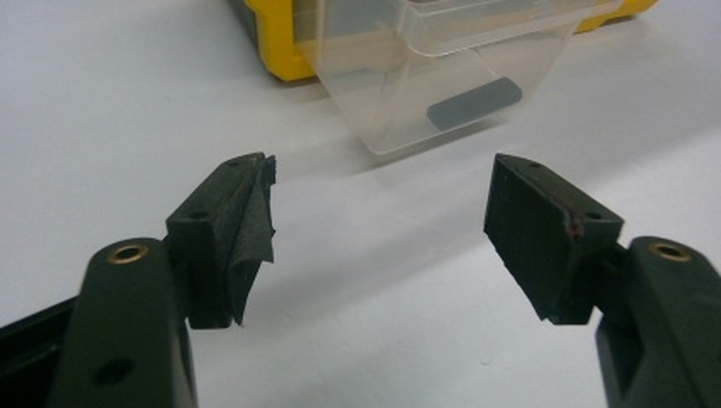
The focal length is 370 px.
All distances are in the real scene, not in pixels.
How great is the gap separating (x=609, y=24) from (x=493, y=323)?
0.356 meters

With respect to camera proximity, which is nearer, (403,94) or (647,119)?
(403,94)

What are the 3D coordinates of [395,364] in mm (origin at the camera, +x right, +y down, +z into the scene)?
(14, 66, 151)

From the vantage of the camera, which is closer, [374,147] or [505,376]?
[505,376]

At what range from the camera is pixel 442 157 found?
0.226 meters

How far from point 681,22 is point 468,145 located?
339 mm

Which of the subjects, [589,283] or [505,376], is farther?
[505,376]

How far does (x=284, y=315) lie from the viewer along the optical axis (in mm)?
158

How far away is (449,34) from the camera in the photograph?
0.130 m

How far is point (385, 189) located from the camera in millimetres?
206

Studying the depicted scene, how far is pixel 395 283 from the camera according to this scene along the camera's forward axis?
17.3 centimetres

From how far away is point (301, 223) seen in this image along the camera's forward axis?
186mm

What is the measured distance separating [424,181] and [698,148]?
0.693 feet

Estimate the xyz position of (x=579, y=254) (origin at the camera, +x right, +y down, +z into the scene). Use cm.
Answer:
(4.7, 1.1, 7.9)

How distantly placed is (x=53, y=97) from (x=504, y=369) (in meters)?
0.284

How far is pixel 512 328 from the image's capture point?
166 millimetres

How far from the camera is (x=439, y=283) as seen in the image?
176mm
